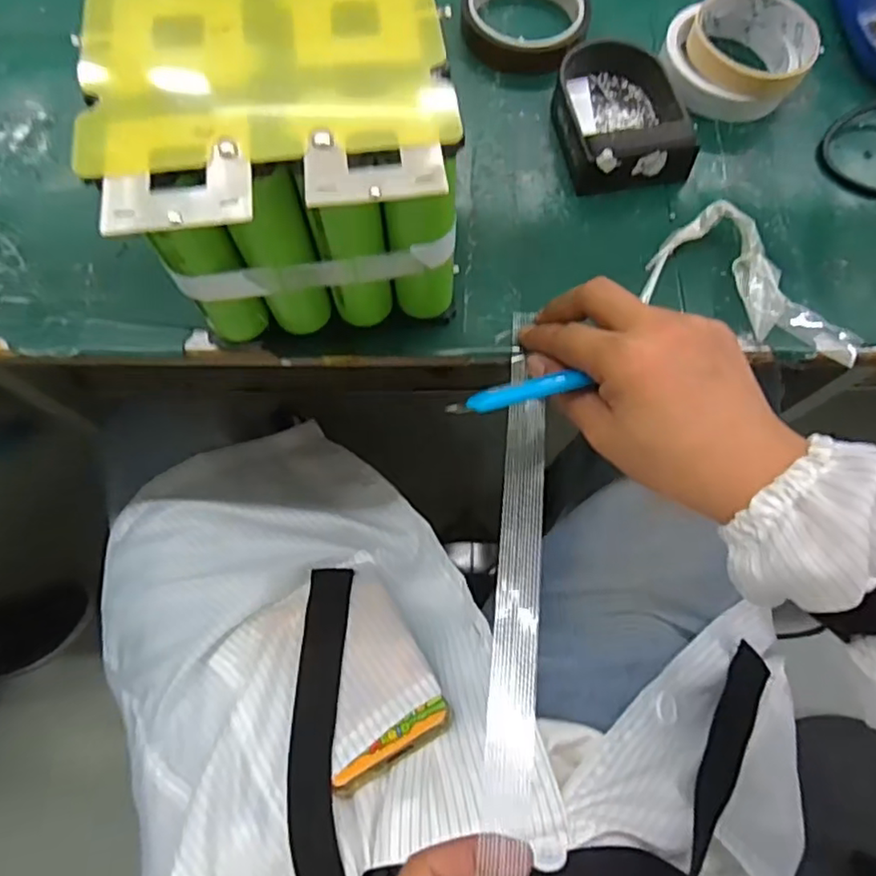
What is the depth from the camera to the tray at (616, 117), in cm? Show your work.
Edge pixels: (617, 40), (617, 191)
True size parallel to the image plane ≈ 10.0 cm
Size in pixels = 191 − 40 = 151 px
Focal length ≈ 620 px
Depth = focal length × true size / size in pixels = 620 × 10.0 / 151 = 41.1 cm
